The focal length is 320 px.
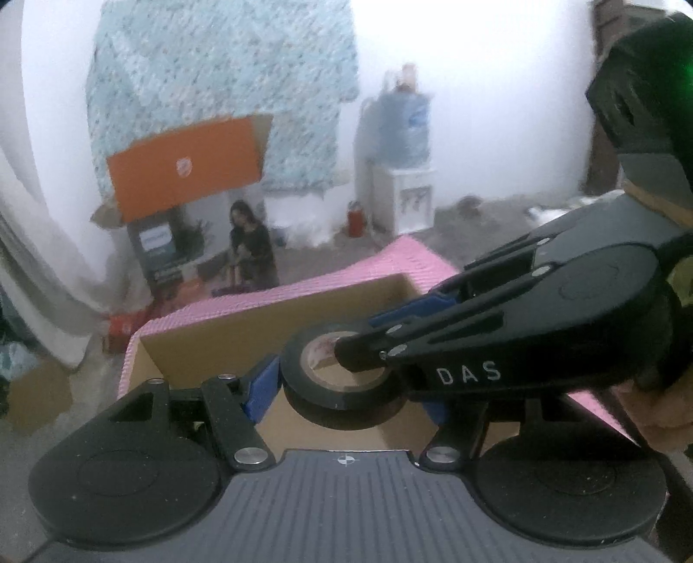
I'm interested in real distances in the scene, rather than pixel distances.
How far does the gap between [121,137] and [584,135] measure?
3.29 meters

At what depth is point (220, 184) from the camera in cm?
85.5

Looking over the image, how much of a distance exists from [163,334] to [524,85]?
238.5 centimetres

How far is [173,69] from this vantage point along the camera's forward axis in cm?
106.8

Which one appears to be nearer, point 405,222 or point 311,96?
point 311,96

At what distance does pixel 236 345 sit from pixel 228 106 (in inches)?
53.85

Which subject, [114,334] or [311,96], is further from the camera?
[311,96]

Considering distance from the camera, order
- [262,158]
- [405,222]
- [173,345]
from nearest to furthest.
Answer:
[173,345] < [262,158] < [405,222]

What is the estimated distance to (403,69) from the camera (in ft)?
4.21

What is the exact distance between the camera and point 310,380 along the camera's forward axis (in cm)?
13.6

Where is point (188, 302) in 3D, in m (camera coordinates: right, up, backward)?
(-0.530, -0.052, -0.992)

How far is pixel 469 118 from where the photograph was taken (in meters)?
1.69

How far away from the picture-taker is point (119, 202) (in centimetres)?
72.1

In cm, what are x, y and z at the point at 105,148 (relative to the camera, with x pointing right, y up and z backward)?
(-115.4, 65.8, -112.6)

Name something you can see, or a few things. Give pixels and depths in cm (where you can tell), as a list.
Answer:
- water dispenser (403, 173)
- black tape roll (303, 373): 14.0 cm
- open cardboard box (260, 321): 32.8 cm

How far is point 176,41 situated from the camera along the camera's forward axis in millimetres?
993

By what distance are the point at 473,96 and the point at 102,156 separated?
2.06 metres

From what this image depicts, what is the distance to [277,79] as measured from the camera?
1.28 metres
